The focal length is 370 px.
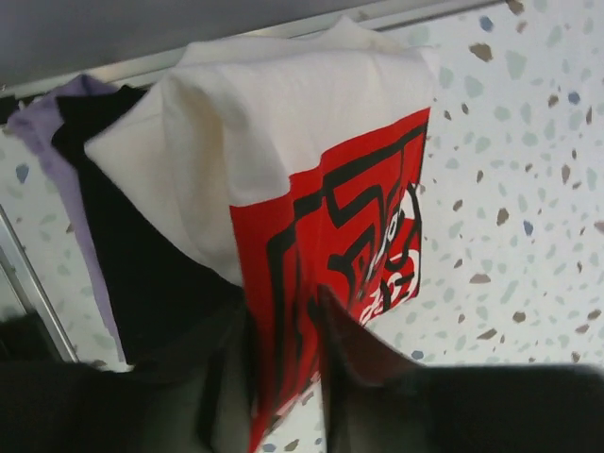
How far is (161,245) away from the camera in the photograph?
29.9cm

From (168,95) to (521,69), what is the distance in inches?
15.26

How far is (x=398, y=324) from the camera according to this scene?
0.405m

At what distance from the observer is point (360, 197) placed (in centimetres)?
17.7

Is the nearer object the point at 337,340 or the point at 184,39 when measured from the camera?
the point at 337,340

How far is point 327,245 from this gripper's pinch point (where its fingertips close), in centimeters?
2.7

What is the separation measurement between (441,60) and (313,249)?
29.5 cm

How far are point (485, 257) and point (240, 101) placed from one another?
0.377 m

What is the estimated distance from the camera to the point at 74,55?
0.885 ft

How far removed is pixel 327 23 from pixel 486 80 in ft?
0.559

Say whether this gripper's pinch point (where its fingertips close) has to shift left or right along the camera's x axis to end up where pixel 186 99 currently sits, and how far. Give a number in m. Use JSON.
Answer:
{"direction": "left", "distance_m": 0.029}

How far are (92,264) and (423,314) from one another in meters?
0.332

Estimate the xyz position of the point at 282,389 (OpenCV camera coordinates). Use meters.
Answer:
(-0.009, 0.059, 0.135)

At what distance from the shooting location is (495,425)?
0.100ft

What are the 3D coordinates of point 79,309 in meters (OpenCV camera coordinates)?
(-0.207, 0.072, 0.331)

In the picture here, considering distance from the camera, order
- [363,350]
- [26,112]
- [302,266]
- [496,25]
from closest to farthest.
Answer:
1. [363,350]
2. [302,266]
3. [26,112]
4. [496,25]

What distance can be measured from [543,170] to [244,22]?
0.344m

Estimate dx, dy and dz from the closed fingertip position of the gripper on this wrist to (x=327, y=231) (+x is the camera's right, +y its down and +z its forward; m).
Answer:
(0.017, -0.023, 0.011)

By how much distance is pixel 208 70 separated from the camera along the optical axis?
0.109 m

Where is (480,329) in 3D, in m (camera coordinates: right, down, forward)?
(0.203, 0.118, 0.430)

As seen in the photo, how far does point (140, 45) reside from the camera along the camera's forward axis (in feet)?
0.926

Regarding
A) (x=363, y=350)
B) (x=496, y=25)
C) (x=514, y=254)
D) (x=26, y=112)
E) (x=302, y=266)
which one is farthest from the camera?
(x=514, y=254)

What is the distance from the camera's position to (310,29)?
32.2 centimetres

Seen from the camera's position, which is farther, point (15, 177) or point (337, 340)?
point (15, 177)

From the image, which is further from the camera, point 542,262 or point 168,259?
point 542,262

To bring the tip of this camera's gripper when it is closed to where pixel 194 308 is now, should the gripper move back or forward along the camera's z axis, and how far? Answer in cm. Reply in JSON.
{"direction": "forward", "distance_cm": 16.3}

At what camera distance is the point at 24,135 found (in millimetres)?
281
